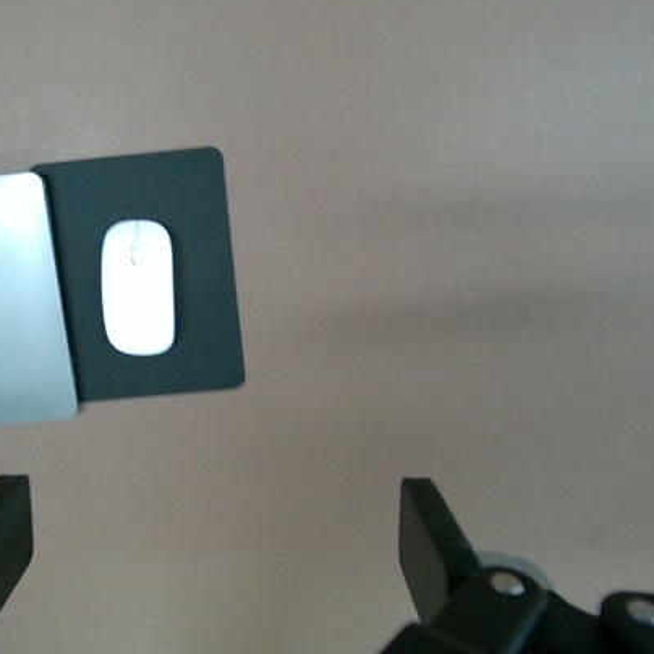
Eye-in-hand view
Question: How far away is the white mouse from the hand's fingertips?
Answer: 36.8 centimeters away.

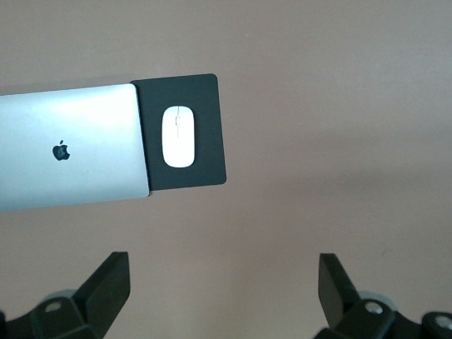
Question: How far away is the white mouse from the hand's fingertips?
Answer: 44.8 centimeters away.

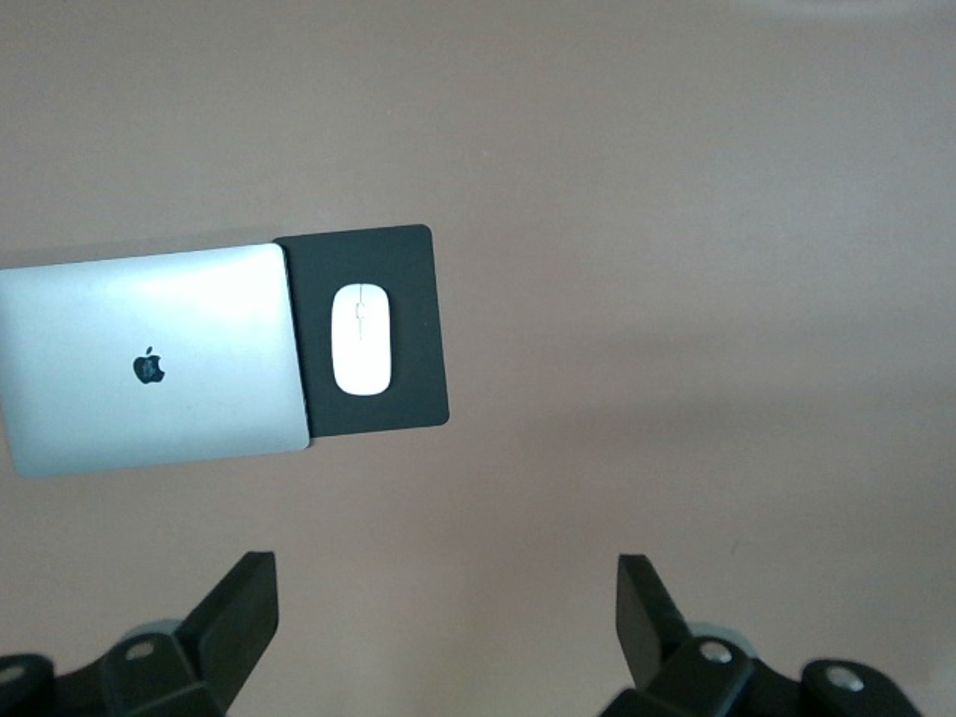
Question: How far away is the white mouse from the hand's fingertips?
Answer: 44.4 centimeters away.

